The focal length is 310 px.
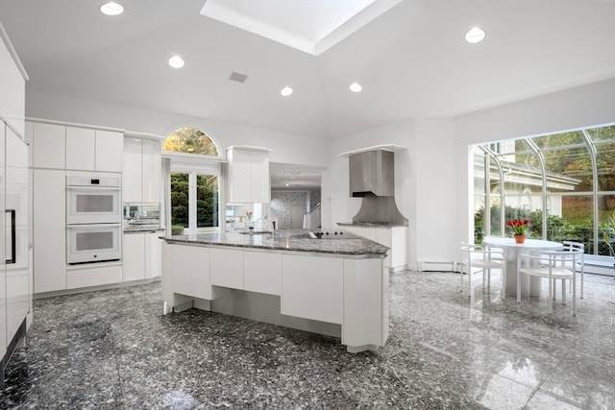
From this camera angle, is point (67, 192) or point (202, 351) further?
point (67, 192)

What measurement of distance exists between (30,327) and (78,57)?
3.27 m

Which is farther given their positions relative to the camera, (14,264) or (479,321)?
(479,321)

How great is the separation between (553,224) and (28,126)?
9408mm

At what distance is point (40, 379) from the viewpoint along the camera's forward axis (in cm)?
209

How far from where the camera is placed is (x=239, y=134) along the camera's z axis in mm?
6355

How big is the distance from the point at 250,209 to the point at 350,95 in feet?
9.95

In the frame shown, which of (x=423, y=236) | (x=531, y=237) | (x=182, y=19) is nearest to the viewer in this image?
(x=182, y=19)

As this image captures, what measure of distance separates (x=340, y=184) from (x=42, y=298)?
574cm

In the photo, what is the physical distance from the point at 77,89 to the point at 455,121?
20.5 ft

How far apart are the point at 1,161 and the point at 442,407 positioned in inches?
118

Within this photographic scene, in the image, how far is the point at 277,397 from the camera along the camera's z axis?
1.88 meters

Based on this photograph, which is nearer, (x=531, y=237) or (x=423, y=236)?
(x=423, y=236)

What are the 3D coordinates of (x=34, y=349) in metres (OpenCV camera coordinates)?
(-2.26, 1.20, 2.53)

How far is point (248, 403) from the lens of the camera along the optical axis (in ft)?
5.99

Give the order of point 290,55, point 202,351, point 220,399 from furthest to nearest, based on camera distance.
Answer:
point 290,55 > point 202,351 > point 220,399

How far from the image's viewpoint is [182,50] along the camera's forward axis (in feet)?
13.8

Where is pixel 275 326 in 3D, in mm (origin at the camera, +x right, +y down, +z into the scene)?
(-318, 1207, 3023)

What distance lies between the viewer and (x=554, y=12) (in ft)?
10.8

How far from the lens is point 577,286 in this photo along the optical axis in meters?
4.50

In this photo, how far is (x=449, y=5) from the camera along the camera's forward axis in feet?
11.4

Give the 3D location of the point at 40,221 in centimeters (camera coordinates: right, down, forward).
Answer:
(-343, 21, 394)

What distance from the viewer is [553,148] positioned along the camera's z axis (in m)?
6.57
